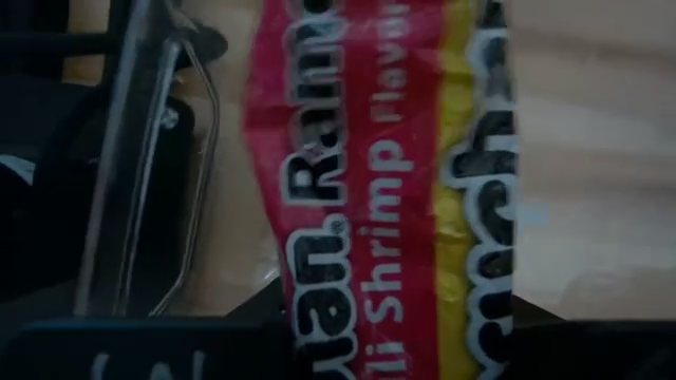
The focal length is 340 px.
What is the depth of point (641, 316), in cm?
18.0
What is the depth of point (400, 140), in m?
0.060
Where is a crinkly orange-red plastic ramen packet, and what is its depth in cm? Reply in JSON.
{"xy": [378, 126], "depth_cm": 6.1}
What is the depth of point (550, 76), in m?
0.175
